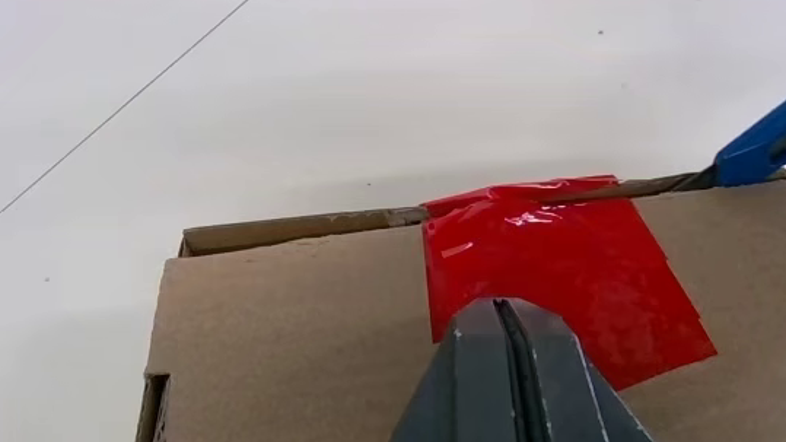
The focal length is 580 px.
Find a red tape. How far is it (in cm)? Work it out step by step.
Pixel: (585, 260)
Endpoints: (429, 300), (674, 275)
Span in pixels = √((674 - 429)² + (300 - 275)²) = 246 px
Real span ≈ 5.3 cm
Distance from the camera = focal length · real span / span in pixels = 580 · 5.3 / 246 = 12.5 cm
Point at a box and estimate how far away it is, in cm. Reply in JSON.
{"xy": [290, 347], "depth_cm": 10.9}
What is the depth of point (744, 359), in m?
0.11
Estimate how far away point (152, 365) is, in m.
0.11
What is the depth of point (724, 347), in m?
0.11
